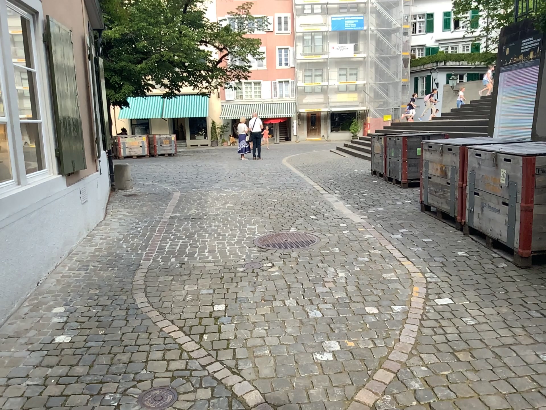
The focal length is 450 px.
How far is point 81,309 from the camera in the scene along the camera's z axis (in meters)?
3.27

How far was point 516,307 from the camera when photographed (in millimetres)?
3107

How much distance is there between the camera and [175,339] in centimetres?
286

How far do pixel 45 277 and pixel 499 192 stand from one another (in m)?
4.01

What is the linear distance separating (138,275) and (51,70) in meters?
2.14

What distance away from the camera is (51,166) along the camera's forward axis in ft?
14.3

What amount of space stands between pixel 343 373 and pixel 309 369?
19 centimetres

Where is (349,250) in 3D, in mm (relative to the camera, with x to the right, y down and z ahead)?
(821, 450, 4570)

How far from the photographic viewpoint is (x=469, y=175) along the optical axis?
470cm

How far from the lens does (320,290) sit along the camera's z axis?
3.57 m

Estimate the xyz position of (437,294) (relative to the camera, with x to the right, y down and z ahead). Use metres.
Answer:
(1.27, 0.67, 3.39)

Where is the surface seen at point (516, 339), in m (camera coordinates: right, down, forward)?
(1.47, 0.80, 2.69)

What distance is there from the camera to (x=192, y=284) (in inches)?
149

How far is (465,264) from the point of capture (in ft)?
13.1

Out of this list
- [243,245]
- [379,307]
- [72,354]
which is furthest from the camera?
[243,245]

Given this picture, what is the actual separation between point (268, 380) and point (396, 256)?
232cm

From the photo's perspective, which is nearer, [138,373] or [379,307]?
[138,373]

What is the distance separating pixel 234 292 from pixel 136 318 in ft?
2.58

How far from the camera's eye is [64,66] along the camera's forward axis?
4617 mm

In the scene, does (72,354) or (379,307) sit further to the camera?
(379,307)

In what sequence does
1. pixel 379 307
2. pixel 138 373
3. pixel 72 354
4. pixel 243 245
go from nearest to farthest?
pixel 138 373
pixel 72 354
pixel 379 307
pixel 243 245

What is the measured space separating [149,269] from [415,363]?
2.54 meters
